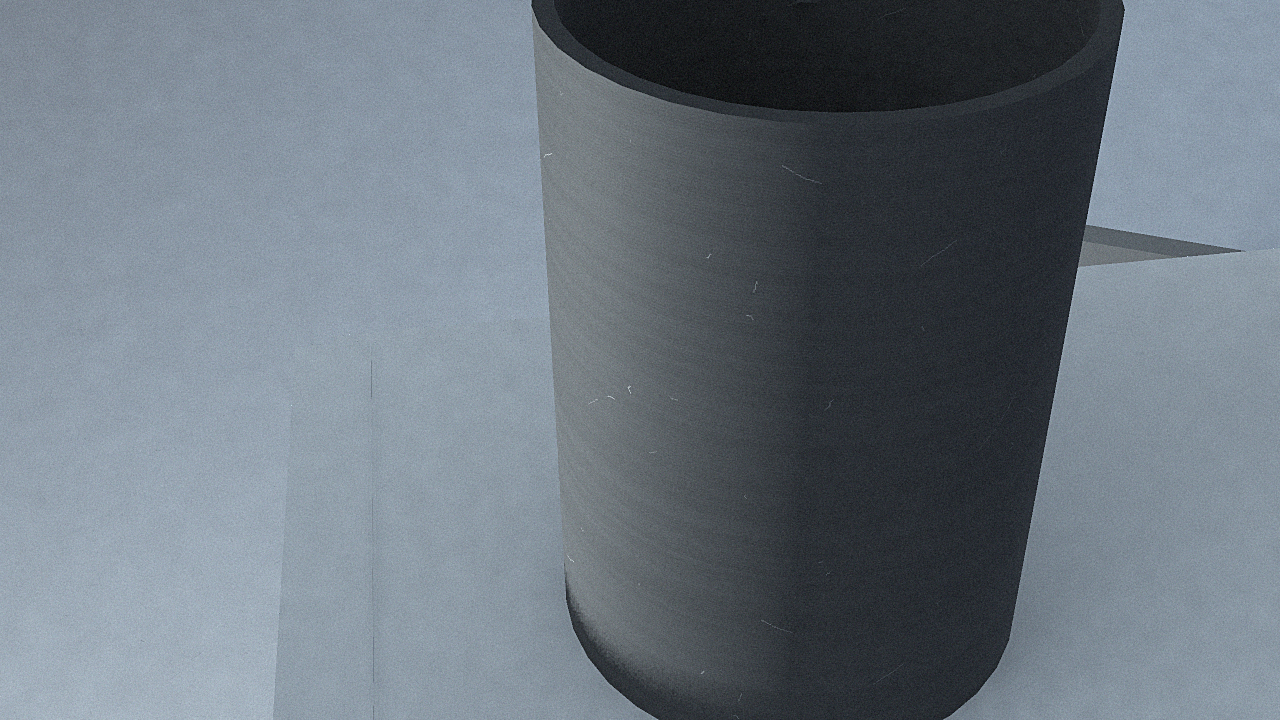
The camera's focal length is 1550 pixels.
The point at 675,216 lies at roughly 19.3 cm from the camera.
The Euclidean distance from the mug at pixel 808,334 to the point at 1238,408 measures 15.6 cm.
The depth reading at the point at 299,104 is 301.8 cm.
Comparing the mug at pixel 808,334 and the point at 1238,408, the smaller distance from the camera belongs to the mug at pixel 808,334.
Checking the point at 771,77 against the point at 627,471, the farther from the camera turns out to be the point at 771,77.
